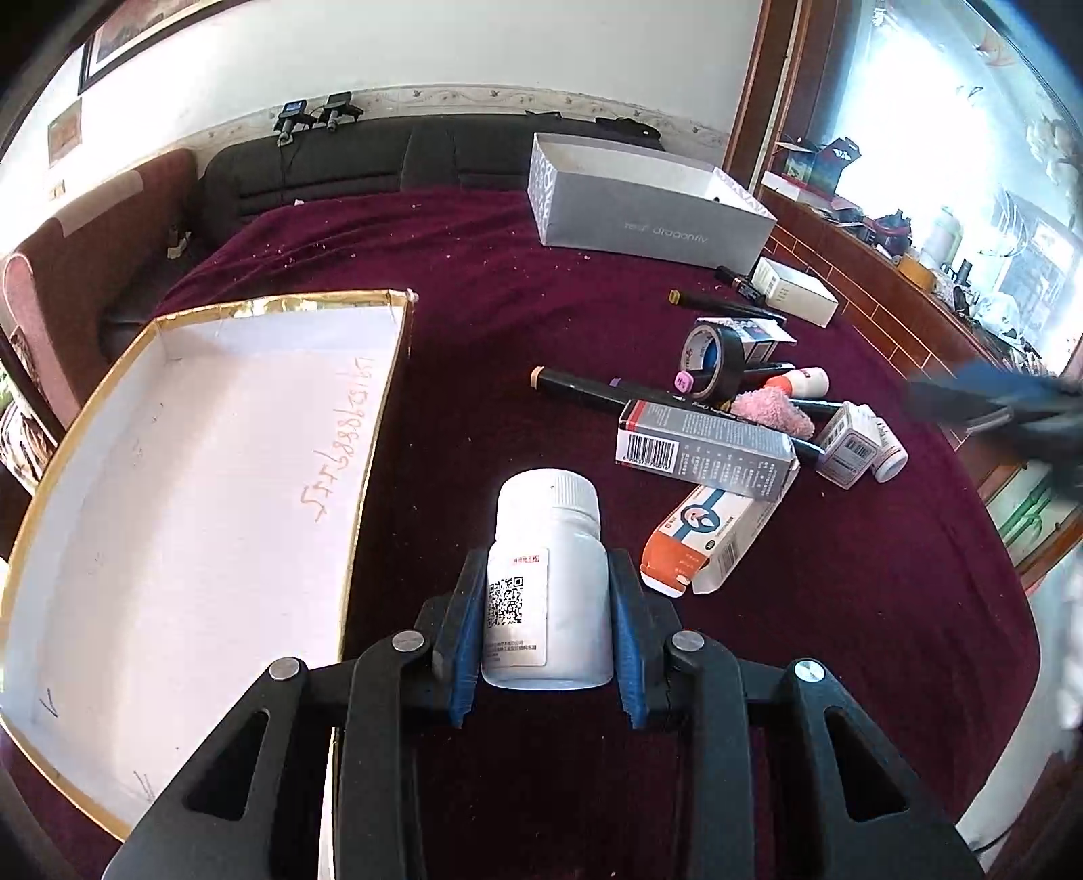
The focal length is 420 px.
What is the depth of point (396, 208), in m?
0.472
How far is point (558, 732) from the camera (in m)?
0.132
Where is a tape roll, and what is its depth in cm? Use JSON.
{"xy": [719, 386], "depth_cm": 24.6}
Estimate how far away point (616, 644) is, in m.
0.089
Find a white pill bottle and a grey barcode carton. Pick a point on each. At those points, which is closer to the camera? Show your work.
White pill bottle: at (547, 600), depth ≈ 9.3 cm
Grey barcode carton: at (746, 459), depth ≈ 18.6 cm
Depths: 9.3 < 18.6
Answer: white pill bottle
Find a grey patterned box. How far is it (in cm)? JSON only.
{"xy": [595, 193], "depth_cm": 36.8}
